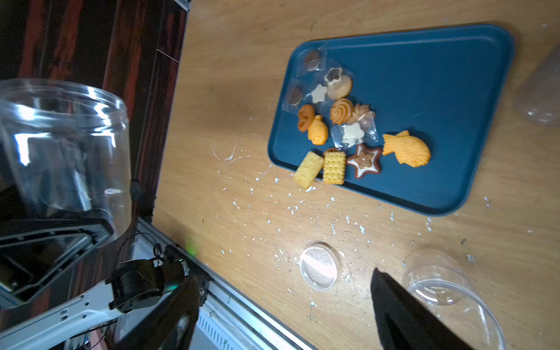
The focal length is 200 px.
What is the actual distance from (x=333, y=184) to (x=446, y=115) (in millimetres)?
165

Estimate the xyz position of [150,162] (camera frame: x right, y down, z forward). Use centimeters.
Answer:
(-46.4, -3.4, 68.0)

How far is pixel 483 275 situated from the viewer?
221 mm

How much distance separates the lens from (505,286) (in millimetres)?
211

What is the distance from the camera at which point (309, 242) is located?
0.340 metres

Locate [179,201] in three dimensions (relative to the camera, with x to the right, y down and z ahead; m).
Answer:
(-0.299, 0.077, 0.564)

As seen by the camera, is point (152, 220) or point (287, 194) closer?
point (287, 194)

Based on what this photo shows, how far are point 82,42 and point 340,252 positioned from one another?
773 mm

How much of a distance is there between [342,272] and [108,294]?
0.434 metres

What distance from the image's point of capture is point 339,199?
318 mm

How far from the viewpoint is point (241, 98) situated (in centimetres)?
46.1

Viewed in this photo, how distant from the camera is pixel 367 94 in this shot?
0.305 m

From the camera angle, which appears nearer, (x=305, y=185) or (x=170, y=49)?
(x=305, y=185)

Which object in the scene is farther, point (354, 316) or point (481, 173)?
point (354, 316)

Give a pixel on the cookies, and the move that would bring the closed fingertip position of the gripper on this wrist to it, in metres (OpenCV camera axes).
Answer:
(341, 111), offset (0.090, -0.140, 0.210)

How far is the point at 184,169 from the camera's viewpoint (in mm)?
564

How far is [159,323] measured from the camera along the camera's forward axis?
70mm

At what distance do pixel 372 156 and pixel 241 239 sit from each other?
30.4cm
